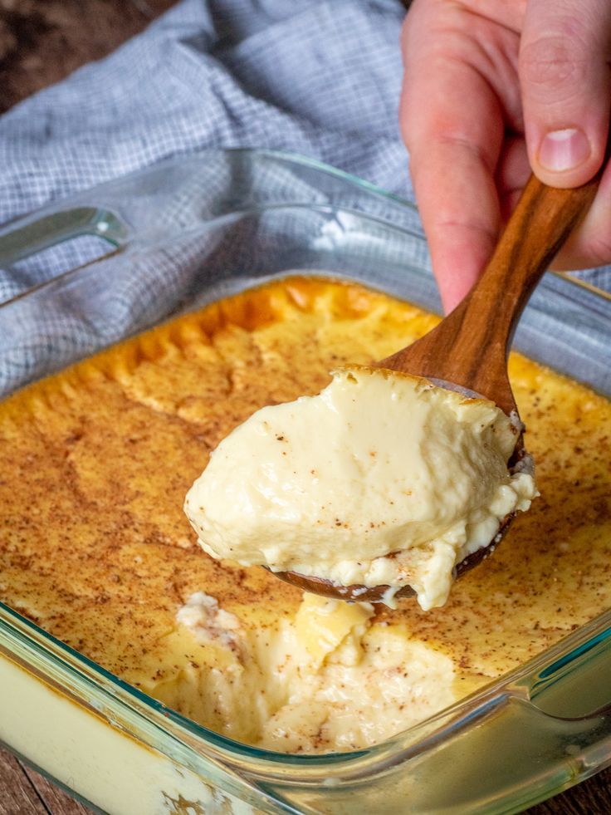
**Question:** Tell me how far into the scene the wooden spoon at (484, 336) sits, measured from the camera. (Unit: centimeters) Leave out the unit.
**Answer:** 44.0

